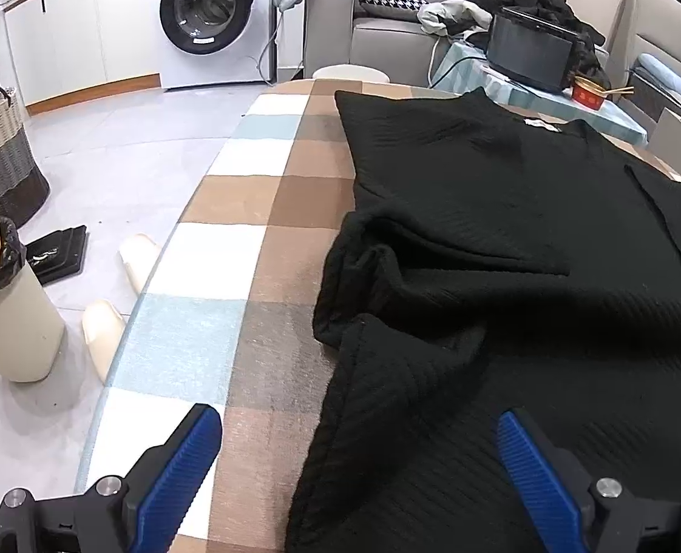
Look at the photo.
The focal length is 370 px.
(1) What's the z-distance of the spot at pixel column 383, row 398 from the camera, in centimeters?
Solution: 15.3 cm
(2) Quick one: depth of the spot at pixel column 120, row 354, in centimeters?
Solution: 20.5 cm
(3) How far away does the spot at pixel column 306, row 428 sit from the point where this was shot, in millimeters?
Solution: 184 mm
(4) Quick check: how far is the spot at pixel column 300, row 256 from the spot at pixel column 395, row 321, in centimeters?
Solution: 9.6 cm
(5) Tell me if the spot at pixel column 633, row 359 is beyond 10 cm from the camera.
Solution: yes
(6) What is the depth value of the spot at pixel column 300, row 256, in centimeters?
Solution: 26.9 cm
